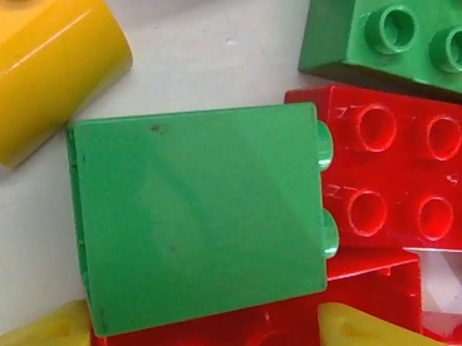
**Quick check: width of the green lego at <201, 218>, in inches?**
1.5in.

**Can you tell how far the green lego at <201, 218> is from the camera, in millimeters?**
74mm.

